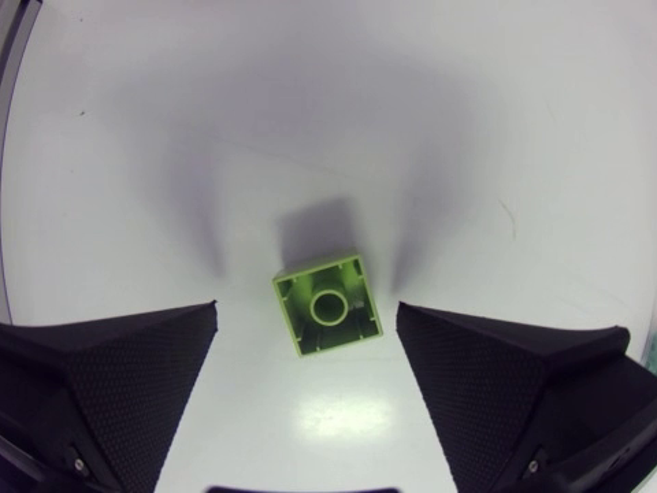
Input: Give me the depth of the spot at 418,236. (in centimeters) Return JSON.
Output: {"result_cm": 12.6}
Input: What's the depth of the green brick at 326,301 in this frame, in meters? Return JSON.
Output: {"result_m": 0.114}
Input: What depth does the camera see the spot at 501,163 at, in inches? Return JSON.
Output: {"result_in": 4.8}
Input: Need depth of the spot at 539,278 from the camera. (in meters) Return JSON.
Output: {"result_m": 0.129}
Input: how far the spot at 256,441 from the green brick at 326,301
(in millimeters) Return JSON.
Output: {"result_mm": 96}
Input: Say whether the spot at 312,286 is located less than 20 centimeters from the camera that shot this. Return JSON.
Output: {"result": true}
